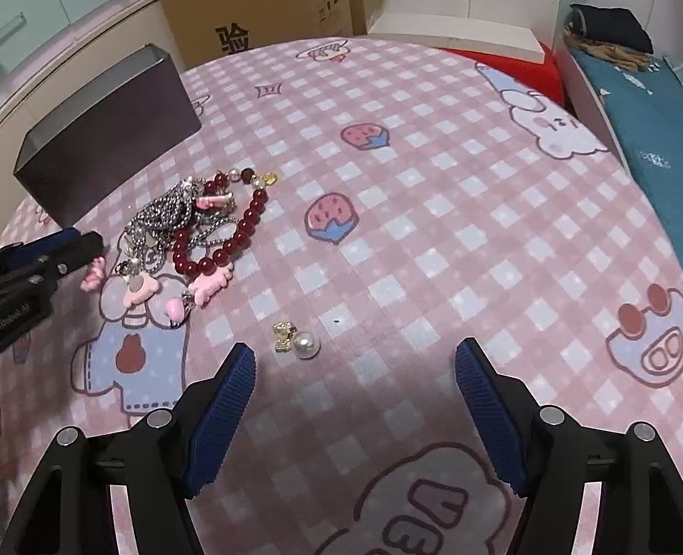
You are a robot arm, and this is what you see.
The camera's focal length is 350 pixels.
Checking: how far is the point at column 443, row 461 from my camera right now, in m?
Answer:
roughly 0.108 m
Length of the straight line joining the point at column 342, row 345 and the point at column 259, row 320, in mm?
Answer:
roughly 38 mm
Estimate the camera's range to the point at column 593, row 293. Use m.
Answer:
roughly 0.129 m
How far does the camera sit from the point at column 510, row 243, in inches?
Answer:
roughly 5.9 in
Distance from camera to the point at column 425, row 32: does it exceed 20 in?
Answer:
yes
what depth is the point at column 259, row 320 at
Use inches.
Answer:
roughly 5.8 in
